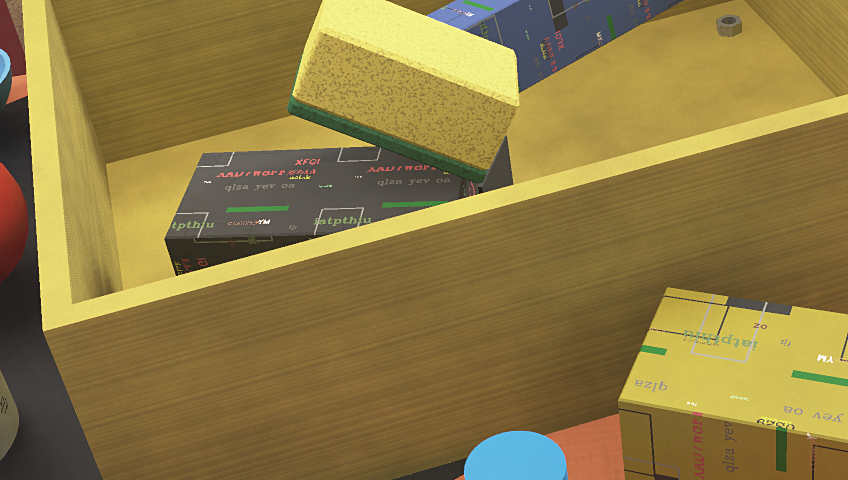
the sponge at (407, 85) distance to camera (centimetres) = 59
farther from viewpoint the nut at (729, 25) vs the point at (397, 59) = nut at (729, 25)
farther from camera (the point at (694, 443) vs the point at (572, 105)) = point at (572, 105)
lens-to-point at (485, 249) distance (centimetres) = 54
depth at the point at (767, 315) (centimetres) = 54
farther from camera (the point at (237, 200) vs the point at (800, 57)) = point at (800, 57)
